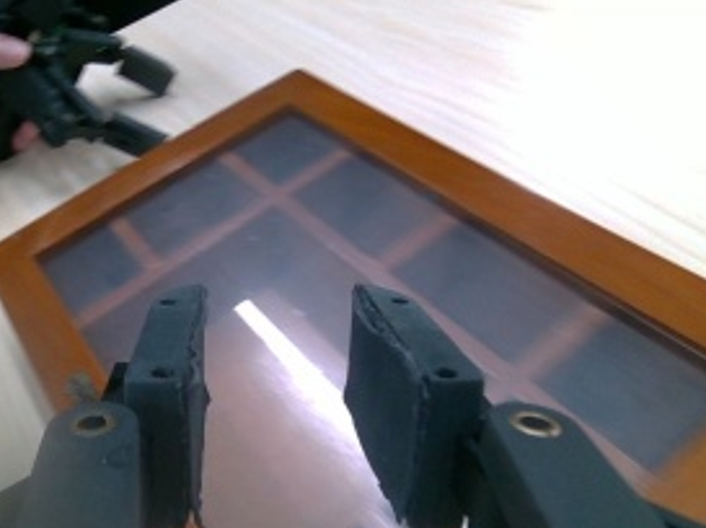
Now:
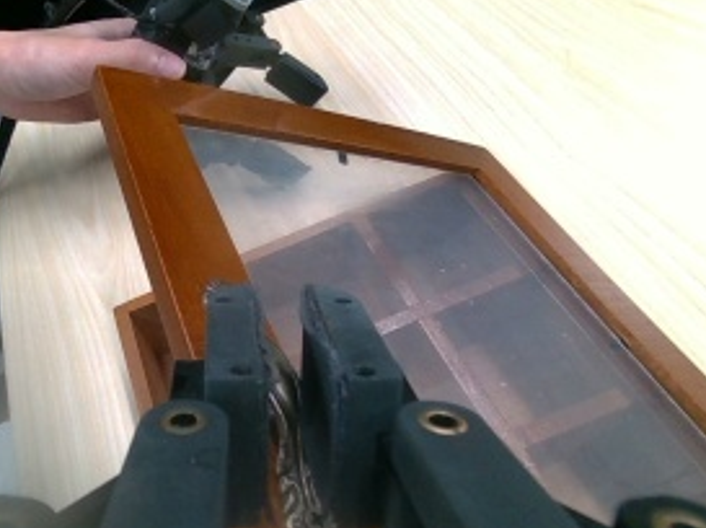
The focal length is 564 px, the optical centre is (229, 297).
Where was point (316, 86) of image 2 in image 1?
[166, 71]
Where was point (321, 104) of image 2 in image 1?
[175, 89]
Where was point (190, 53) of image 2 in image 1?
[32, 39]
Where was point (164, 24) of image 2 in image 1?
[1, 17]
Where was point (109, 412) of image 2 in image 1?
[2, 388]
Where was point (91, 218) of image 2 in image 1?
out of view
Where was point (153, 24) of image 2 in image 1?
out of view
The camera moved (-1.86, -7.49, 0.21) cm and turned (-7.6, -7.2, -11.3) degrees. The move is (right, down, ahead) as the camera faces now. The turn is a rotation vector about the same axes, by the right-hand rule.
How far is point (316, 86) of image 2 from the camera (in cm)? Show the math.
Same point in image 1: (166, 71)
Lens distortion: small
With the camera's turn undone = (166, 71) rotated by (7.6, 7.2, 11.3) degrees = (291, -22)
Disparity in y = -22 - 86 = -108 px
Pixels from centre = -22 - 297 = -319 px
Depth = (focal length * move down - pixels from centre * move ahead) / disparity = (564 * (-7.49) - (-319) * 0.21) / (-108) = (-4224.36 - (-66.99)) / (-108) = -4157.37 / (-108) = 38.5 cm
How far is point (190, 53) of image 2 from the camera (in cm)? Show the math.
Same point in image 1: (32, 39)
Lens distortion: small
With the camera's turn undone = (32, 39) rotated by (7.6, 7.2, 11.3) degrees = (160, -77)
Disparity in y = -77 - 53 = -130 px
Pixels from centre = -77 - 297 = -374 px
Depth = (focal length * move down - pixels from centre * move ahead) / disparity = (564 * (-7.49) - (-374) * 0.21) / (-130) = (-4224.36 - (-78.54)) / (-130) = -4145.82 / (-130) = 31.9 cm
